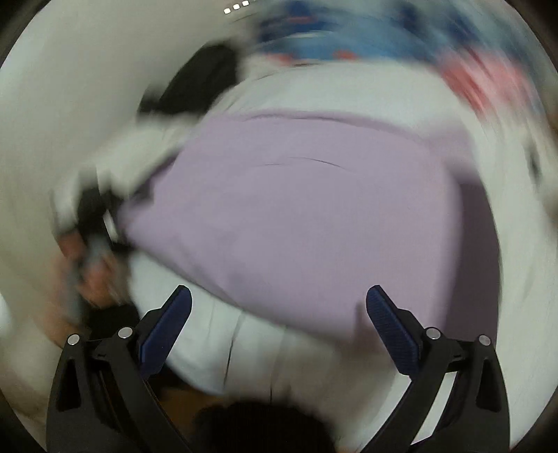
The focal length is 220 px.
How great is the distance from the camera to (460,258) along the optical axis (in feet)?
0.478

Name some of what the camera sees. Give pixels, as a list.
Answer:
- lilac garment (296, 209)
- white sheet (244, 342)

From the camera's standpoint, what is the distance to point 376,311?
0.100 m

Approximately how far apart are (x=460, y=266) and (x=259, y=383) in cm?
20.5

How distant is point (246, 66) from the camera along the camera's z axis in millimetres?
809

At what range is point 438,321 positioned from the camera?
0.123 m

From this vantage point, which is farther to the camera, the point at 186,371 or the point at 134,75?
the point at 134,75

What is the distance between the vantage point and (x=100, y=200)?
0.670 feet

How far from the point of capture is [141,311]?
0.218m

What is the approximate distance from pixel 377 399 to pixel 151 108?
2.997 ft

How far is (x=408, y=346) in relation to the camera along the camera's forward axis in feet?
0.210

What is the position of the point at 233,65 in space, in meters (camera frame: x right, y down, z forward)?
(-0.197, -0.714, 0.751)

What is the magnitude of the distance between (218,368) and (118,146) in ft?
2.330

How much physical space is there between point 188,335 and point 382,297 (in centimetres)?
18.4

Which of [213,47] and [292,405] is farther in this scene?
[213,47]

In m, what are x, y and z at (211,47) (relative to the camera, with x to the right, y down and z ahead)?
(-0.305, -0.817, 0.701)

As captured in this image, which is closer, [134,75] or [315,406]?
[315,406]

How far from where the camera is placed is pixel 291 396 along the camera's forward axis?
13.1 centimetres
